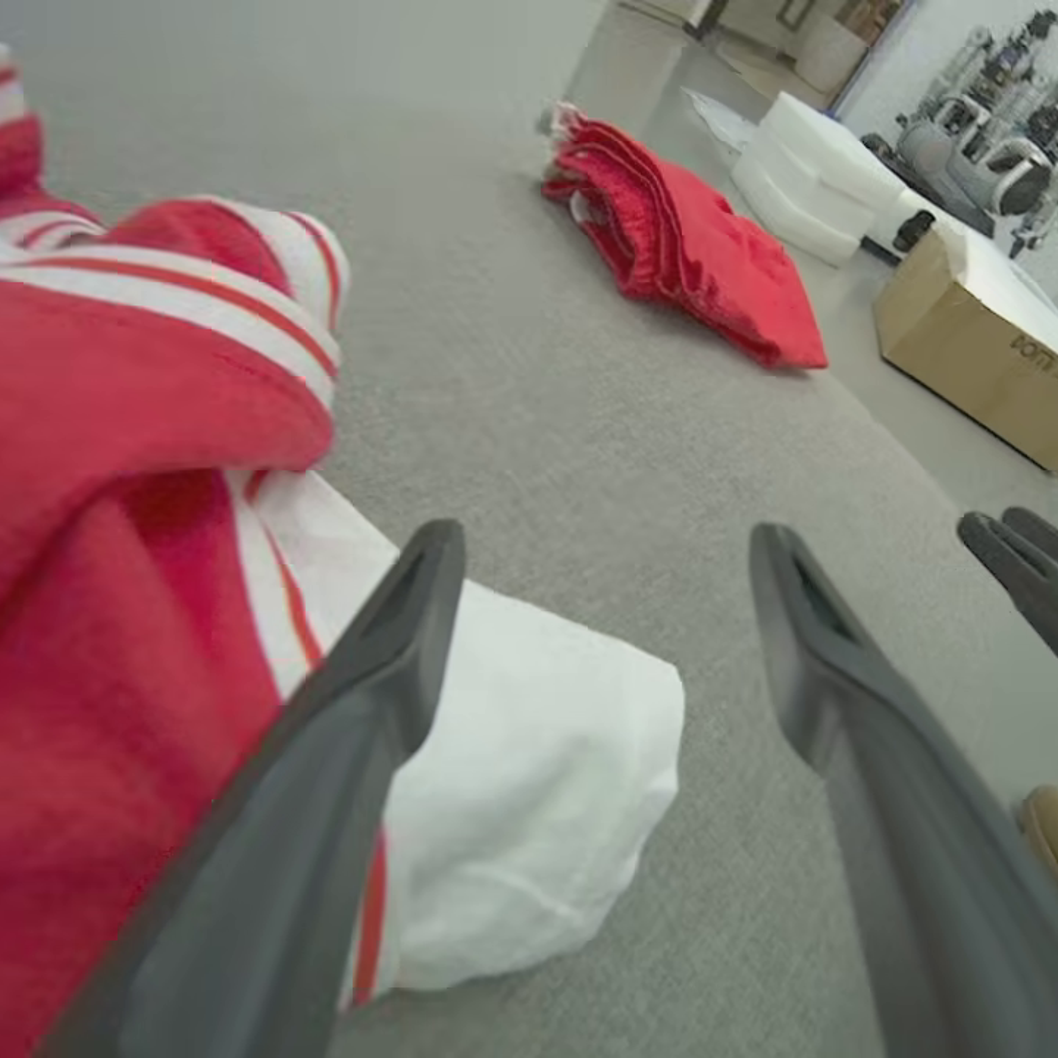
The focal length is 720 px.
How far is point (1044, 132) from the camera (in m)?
2.405
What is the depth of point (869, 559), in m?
0.345
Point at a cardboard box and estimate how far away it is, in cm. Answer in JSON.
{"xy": [970, 328], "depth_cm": 159.1}
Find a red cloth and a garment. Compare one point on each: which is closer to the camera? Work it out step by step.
Red cloth: at (695, 259), depth ≈ 35.8 cm
Garment: at (16, 567), depth ≈ 9.1 cm
Compare the depths: 9.1 < 35.8
Answer: garment
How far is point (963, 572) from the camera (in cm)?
40.1
